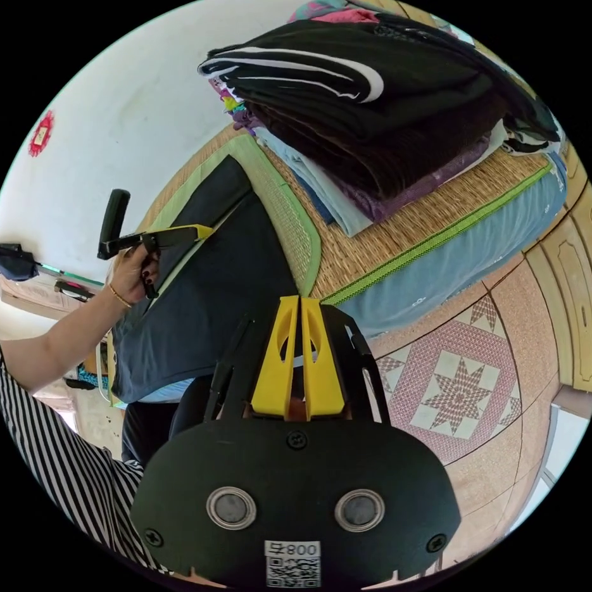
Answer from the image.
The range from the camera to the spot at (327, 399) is 6.0 centimetres.
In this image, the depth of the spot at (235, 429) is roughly 4.4 centimetres.
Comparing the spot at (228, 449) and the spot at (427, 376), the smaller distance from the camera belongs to the spot at (228, 449).
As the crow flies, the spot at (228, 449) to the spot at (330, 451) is 3.1 centimetres.
